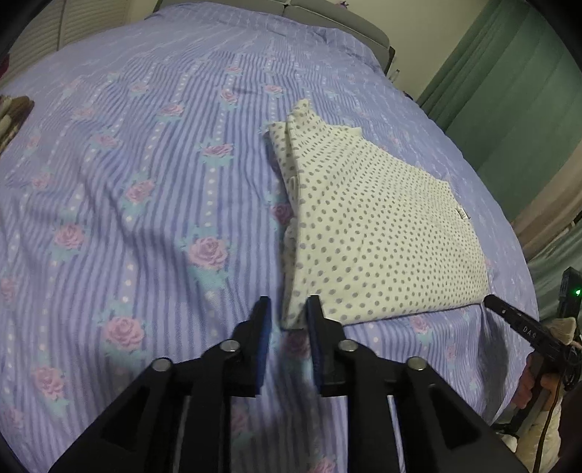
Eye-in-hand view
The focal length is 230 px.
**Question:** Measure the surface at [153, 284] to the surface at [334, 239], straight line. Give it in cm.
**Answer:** 10.1 cm

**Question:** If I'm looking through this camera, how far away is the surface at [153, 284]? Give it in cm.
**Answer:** 9.3 cm

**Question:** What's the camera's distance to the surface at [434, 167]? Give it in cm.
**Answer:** 32.8 cm

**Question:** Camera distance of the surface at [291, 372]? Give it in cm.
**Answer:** 9.9 cm

